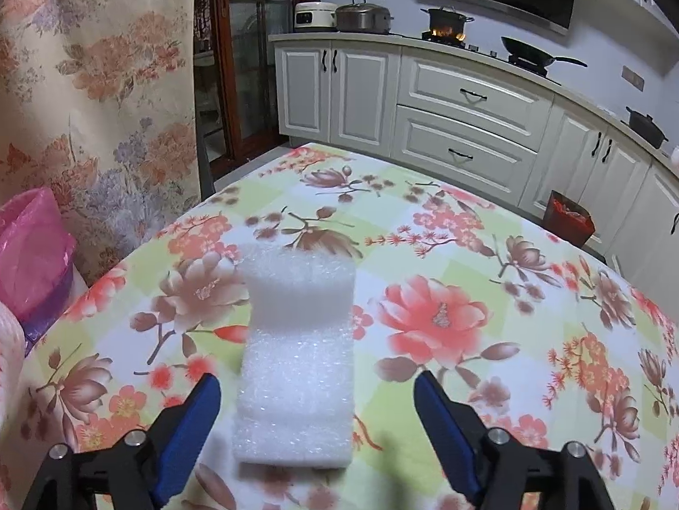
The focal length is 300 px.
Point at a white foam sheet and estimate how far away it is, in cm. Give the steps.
Position in the image: (297, 363)
Edges: (244, 352), (354, 355)
Span in the image = √((354 − 244)² + (355 − 352)²) = 110 px
True span ≈ 5.0 cm
Depth = focal length × true span / span in the image = 300 × 5.0 / 110 = 13.6 cm
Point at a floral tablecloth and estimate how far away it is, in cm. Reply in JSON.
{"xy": [513, 369], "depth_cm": 15.8}
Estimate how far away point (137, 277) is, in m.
0.21
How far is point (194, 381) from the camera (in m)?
0.16
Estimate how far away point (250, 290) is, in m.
0.13
